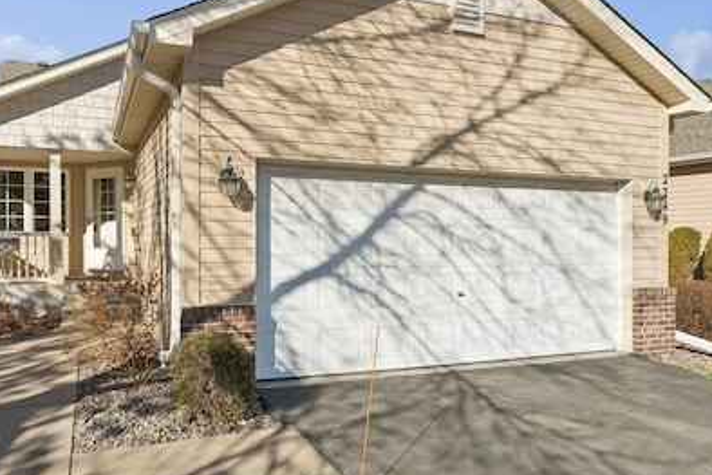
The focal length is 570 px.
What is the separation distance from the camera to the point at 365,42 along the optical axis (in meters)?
6.87

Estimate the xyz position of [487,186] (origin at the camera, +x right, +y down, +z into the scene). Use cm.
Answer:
(173, -71, 805)

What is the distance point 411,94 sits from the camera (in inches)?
282

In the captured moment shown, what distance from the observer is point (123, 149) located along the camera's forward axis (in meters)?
11.1

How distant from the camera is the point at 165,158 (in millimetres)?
7023

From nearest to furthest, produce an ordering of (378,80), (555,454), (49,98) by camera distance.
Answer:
(555,454), (378,80), (49,98)

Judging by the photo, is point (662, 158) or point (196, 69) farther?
point (662, 158)

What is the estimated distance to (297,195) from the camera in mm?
6810

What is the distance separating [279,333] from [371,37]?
3.74m

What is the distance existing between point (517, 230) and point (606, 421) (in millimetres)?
2816

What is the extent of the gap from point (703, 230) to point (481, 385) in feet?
34.3

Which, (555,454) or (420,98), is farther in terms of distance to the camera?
(420,98)

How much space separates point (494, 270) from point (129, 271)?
5.37m

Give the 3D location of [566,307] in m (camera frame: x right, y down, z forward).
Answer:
(2.91, 0.96, 8.75)

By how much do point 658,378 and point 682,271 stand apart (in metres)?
7.75

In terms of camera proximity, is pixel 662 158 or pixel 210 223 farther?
pixel 662 158

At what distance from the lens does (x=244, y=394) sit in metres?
5.49

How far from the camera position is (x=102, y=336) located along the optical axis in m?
6.65

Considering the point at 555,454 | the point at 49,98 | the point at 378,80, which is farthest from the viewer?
the point at 49,98

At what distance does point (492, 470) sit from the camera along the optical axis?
4891 millimetres

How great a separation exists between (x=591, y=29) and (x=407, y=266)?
426 cm

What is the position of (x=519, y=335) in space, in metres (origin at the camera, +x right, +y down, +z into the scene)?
(2.19, 1.30, 8.43)

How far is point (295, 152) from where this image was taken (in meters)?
6.54
